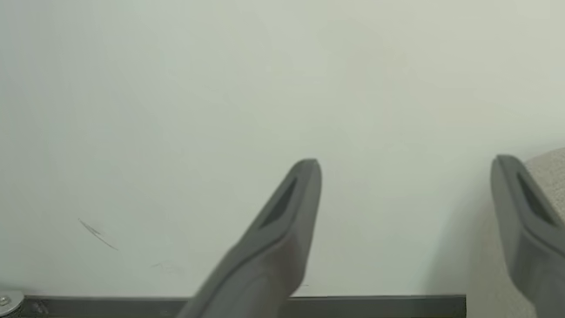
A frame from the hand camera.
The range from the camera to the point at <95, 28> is 52.3 cm.
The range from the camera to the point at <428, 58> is 44.0 cm.
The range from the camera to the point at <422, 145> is 48.9 cm.
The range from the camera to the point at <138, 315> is 74.4 cm.
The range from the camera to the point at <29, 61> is 56.3 cm.
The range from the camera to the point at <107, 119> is 57.7 cm.
